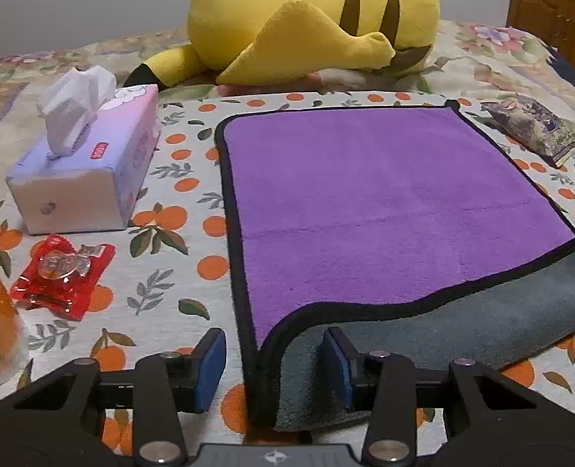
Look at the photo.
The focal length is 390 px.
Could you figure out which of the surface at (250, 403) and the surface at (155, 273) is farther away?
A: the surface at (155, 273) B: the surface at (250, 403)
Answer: A
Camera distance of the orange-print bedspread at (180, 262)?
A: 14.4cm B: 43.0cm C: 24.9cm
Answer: C
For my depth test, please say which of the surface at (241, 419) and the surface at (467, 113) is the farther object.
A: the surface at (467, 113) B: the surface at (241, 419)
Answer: A
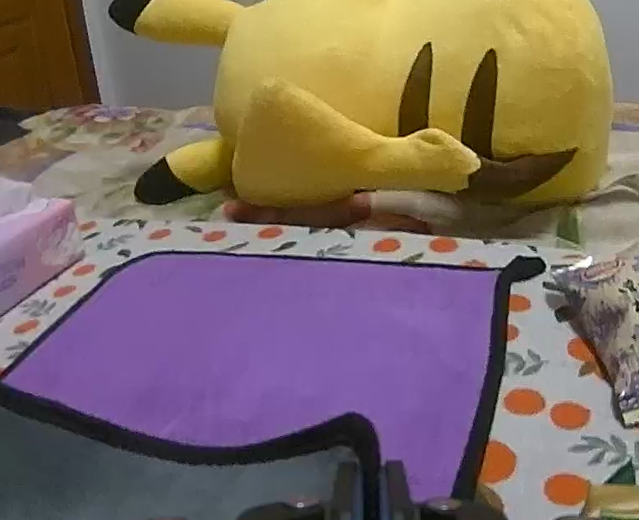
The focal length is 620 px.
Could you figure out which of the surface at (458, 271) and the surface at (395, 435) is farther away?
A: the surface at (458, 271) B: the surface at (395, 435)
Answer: A
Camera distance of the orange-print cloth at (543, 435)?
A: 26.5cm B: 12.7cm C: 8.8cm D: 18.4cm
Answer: A
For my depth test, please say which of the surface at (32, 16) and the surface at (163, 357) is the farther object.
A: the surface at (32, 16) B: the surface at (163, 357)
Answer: A
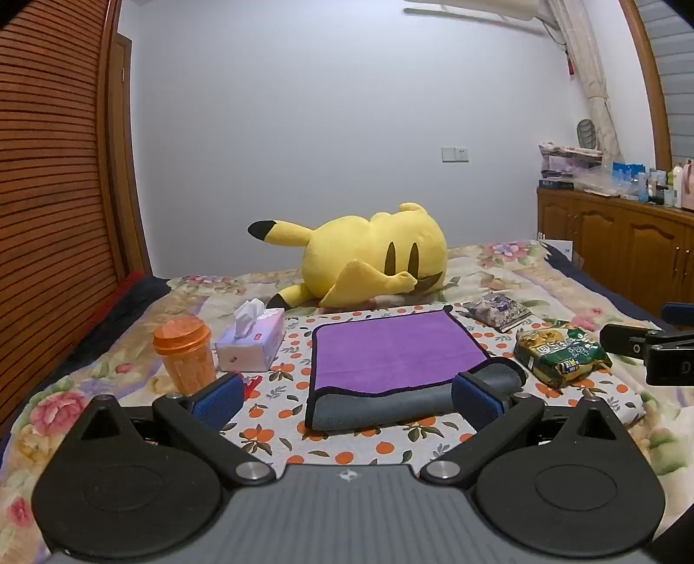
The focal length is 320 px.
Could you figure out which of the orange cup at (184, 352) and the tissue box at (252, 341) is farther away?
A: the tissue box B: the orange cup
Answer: A
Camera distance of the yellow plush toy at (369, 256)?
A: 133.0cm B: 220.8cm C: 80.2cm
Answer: C
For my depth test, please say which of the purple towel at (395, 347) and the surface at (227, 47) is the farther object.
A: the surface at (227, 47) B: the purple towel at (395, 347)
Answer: A
